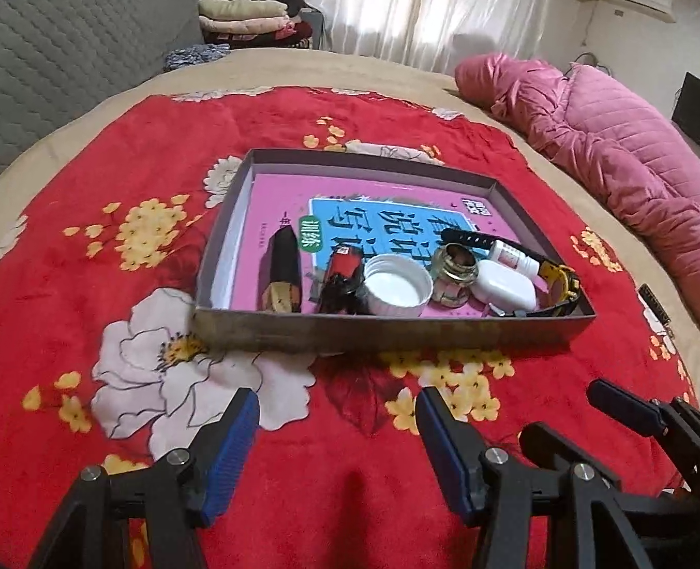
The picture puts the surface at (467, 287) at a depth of 0.23m.
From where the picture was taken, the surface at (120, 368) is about 0.13m away.
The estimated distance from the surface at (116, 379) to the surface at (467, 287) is 0.24m.
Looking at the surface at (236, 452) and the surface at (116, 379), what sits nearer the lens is the surface at (236, 452).
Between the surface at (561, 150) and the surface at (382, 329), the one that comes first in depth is the surface at (382, 329).
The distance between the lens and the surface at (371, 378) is 0.19m.
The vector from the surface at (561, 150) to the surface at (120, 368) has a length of 0.95m.
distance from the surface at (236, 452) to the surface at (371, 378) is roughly 0.12m
